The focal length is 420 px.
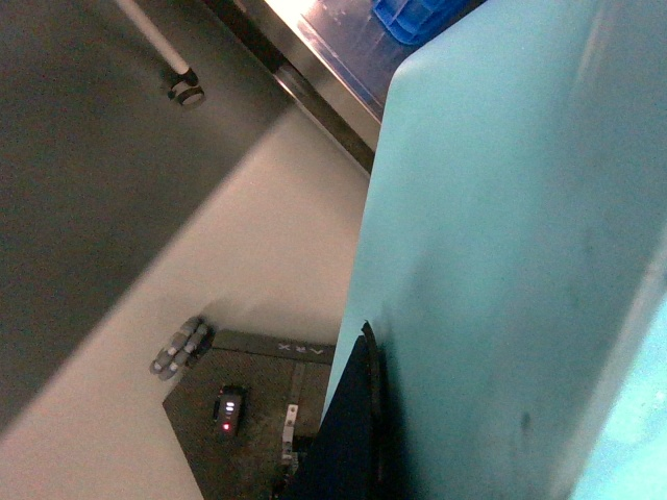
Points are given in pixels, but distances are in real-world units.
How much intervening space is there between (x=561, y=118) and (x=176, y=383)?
0.99m

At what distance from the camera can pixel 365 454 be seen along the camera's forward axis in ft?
0.23

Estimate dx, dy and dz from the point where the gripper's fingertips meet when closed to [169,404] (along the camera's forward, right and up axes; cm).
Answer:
(74.7, -36.0, -26.8)

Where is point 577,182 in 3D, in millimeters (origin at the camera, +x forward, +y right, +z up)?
(57, 32, 11)

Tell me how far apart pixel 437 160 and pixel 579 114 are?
41mm

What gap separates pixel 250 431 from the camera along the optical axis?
860 mm

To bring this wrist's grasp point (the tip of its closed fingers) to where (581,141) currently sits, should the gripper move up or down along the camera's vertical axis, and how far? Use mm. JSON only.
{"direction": "up", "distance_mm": 39}

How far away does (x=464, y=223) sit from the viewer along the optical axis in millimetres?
80

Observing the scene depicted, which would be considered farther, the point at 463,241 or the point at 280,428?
the point at 280,428

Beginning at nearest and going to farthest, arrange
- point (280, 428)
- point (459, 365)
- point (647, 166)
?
point (647, 166) → point (459, 365) → point (280, 428)

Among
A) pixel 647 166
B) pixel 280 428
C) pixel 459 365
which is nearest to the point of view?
pixel 647 166

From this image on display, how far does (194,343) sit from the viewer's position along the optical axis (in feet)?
3.06

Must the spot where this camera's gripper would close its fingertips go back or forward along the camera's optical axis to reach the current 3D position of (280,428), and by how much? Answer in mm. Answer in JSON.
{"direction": "forward", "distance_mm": 765}

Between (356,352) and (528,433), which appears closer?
(528,433)

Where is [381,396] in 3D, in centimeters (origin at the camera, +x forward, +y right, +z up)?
(7.6, 0.7, -2.5)

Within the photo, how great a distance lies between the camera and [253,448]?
0.87 m

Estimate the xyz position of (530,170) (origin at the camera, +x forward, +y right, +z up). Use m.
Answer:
(0.067, 0.030, 0.014)

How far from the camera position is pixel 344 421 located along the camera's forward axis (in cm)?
7.3

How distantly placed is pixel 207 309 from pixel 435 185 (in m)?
0.96

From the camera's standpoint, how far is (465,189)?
0.273ft

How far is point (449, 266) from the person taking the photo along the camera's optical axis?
0.266 ft

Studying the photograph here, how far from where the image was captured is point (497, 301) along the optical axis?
0.07 m

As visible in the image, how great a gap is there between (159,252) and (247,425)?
43.5 centimetres

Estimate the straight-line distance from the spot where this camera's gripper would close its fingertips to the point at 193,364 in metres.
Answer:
0.88

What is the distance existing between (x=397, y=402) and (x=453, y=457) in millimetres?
13
